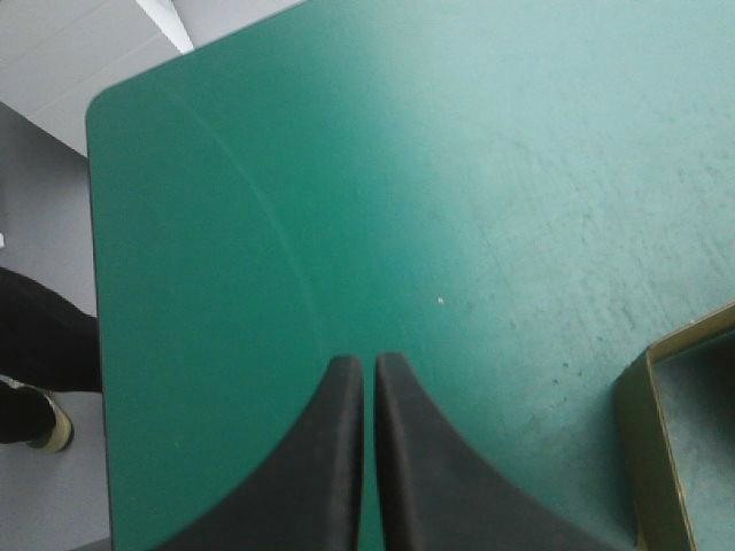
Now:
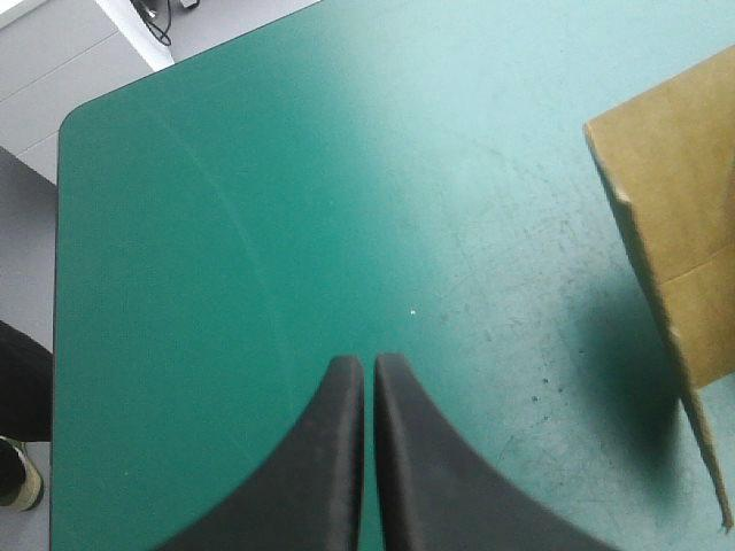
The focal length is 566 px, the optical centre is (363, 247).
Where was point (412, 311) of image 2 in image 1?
[440, 299]
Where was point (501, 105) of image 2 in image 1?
[524, 97]
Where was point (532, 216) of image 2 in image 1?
[554, 209]
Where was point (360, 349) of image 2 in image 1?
[391, 335]
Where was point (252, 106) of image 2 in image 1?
[277, 94]
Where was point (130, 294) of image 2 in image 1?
[168, 279]
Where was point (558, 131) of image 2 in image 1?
[580, 125]
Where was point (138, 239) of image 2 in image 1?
[172, 226]
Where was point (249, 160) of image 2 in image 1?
[277, 149]
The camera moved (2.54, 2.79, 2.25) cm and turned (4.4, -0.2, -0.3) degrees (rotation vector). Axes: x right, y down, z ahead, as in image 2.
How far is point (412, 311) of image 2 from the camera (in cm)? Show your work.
Match in image 1: (440, 299)
Lens distortion: small
With the camera's turn undone = (440, 299) rotated by (-4.4, 0.2, 0.3) degrees = (442, 344)
Shift in y = 344 - 311 = 33 px
Pixels from centre = 344 - 247 = 97 px
Depth = (focal length * move down - pixels from centre * move ahead) / shift = (566 * 2.79 - 97 * 2.25) / 33 = (1579.14 - 218.25) / 33 = 1360.89 / 33 = 41.2 cm
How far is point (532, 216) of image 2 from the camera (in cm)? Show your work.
Match in image 1: (554, 209)
Lens distortion: small
With the camera's turn undone = (554, 209) rotated by (-4.4, 0.2, 0.3) degrees = (556, 254)
Shift in y = 254 - 216 = 38 px
Pixels from centre = 254 - 247 = 7 px
Depth = (focal length * move down - pixels from centre * move ahead) / shift = (566 * 2.79 - 7 * 2.25) / 38 = (1579.14 - 15.75) / 38 = 1563.39 / 38 = 41.1 cm
